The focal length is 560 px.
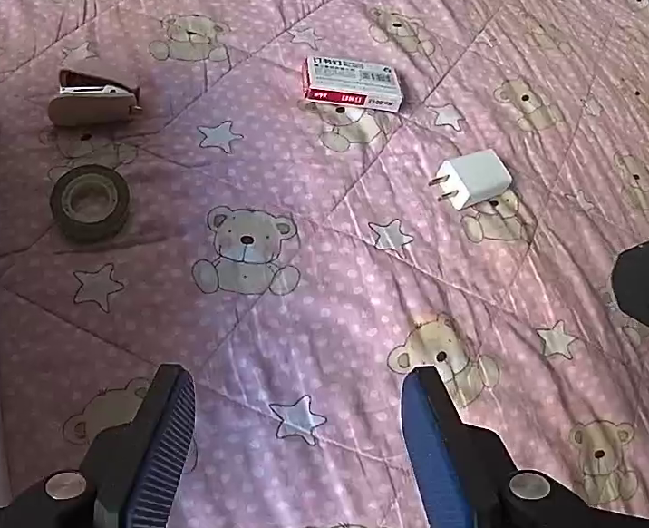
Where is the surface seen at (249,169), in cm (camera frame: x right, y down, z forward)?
(-4.7, -5.9, 34.5)

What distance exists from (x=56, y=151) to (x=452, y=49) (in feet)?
1.094

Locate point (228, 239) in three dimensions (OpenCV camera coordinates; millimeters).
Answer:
(-55, -14, 319)

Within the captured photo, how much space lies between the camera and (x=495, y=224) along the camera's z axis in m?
0.366

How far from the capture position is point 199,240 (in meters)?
0.315

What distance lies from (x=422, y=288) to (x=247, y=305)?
0.106 meters

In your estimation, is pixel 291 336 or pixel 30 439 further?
pixel 291 336

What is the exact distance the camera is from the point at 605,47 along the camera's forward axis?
530mm

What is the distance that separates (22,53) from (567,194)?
43.0 cm

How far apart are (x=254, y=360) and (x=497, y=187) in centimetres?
20.1

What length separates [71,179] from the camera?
30.4cm

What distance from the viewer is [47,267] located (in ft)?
0.934

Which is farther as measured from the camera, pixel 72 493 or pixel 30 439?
pixel 30 439

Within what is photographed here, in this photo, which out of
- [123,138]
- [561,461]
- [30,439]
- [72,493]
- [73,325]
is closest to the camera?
[72,493]

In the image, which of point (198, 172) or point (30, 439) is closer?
point (30, 439)

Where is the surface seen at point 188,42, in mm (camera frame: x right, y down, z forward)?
(-101, -165, 383)

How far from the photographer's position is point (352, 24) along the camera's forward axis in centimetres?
43.3

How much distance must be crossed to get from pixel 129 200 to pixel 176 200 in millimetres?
29

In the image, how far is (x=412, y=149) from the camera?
0.383 m

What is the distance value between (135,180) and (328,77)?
0.499 ft

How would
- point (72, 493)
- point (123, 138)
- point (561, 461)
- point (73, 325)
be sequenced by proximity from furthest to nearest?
point (123, 138), point (561, 461), point (73, 325), point (72, 493)

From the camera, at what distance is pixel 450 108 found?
0.411 m

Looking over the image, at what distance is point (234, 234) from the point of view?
1.057 ft
